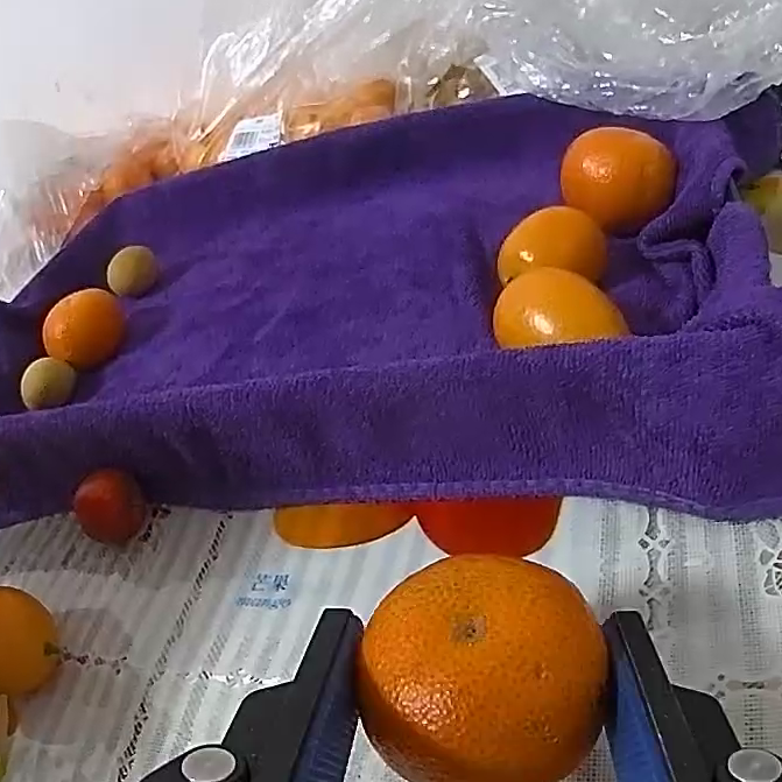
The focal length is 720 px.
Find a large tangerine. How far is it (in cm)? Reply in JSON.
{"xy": [483, 681], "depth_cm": 9.7}
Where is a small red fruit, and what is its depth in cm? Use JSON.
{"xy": [110, 502], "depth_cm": 19.9}
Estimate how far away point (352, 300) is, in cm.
26.7
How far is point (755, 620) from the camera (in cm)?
13.9
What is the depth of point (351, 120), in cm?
39.0
